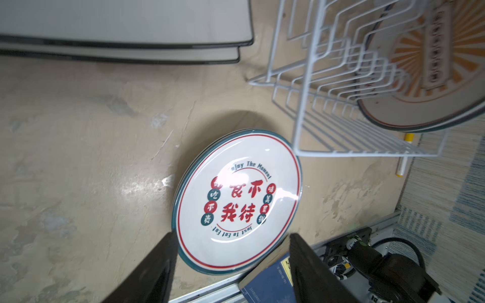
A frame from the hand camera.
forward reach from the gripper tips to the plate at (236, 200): 12 cm
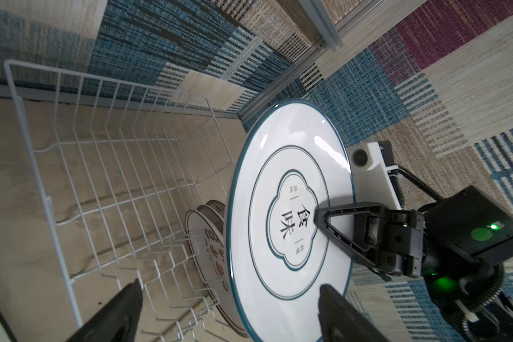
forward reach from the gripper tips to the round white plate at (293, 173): 11 cm
